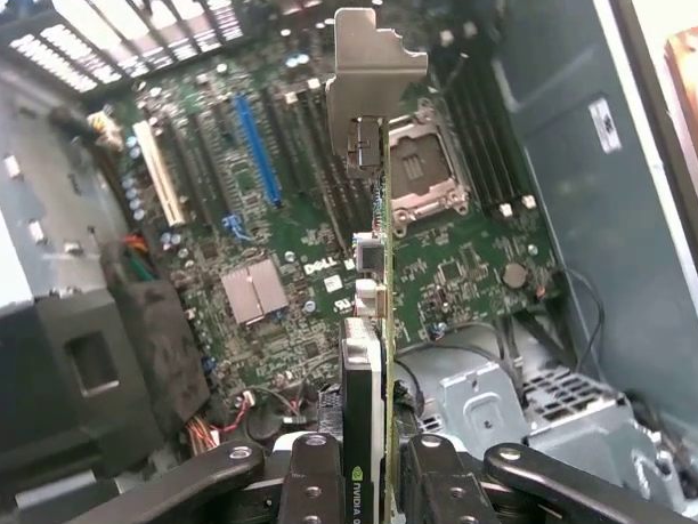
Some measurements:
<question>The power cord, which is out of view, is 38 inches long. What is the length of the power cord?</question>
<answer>The power cord is 38 inches long.</answer>
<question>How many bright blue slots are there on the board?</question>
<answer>Just one</answer>
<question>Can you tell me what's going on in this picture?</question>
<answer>A black gripper is holding an NVIDIA graphics card on edge above a green Dell motherboard inside an open computer case.</answer>
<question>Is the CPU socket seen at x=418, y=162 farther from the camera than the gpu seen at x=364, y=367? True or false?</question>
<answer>True</answer>
